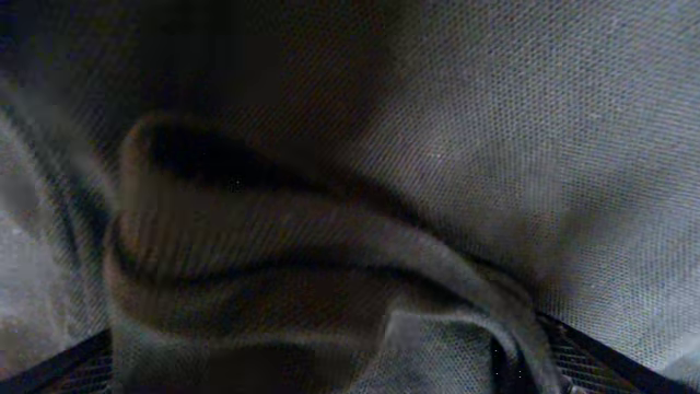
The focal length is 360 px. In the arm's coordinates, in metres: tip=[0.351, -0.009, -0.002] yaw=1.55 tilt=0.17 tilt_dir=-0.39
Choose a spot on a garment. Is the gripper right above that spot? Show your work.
Garment: pixel (487, 120)
Going straight down, the gripper lands at: (347, 323)
Offset right in the picture ≈ 0.026 m
Offset up in the picture ≈ 0.056 m
Picture right, in the arm's axes = (cos(yaw), sin(yaw)) = (cos(1.55), sin(1.55)) = (0.021, 1.000)
Picture up, in the arm's axes = (-sin(yaw), cos(yaw)) = (-1.000, 0.021)
Move = offset right · picture right + offset up · picture up = 0.026 · (0.021, 1.000) + 0.056 · (-1.000, 0.021) = (-0.055, 0.027) m
New position = tip + move = (0.351, -0.009) + (-0.055, 0.027) = (0.296, 0.018) m
Length of the move = √((-0.055)² + 0.027²) = 0.061 m
Lined up (within 0.02 m)? 0.061 ≥ 0.02, so no
